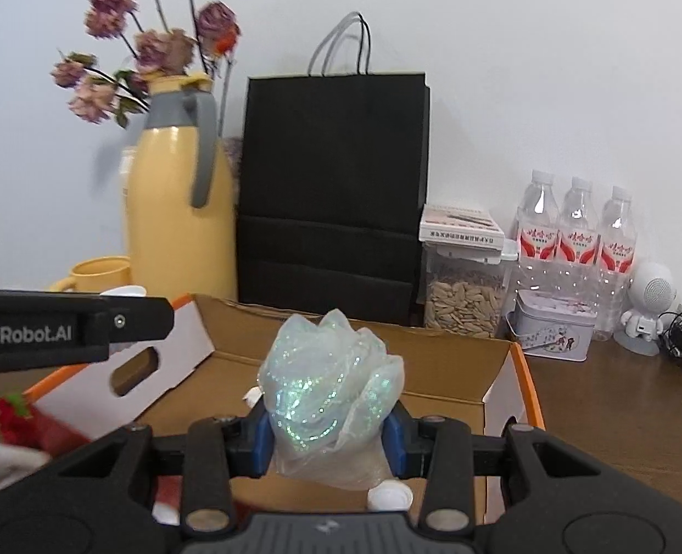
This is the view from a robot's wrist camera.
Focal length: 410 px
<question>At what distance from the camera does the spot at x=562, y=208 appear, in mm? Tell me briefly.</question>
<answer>From the lens, the spot at x=562, y=208 is about 519 mm away.</answer>
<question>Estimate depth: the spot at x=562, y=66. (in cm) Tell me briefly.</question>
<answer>From the lens, the spot at x=562, y=66 is about 47.0 cm away.</answer>
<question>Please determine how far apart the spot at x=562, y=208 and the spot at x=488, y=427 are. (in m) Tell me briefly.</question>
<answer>The spot at x=488, y=427 lies at a distance from the spot at x=562, y=208 of about 0.361 m.</answer>
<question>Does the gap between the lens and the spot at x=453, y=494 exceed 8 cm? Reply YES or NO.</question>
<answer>NO</answer>
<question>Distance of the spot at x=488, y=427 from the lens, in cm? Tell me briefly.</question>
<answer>The spot at x=488, y=427 is at a depth of 31.2 cm.</answer>
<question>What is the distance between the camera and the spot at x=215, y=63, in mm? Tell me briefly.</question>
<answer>The distance from the camera to the spot at x=215, y=63 is 396 mm.</answer>
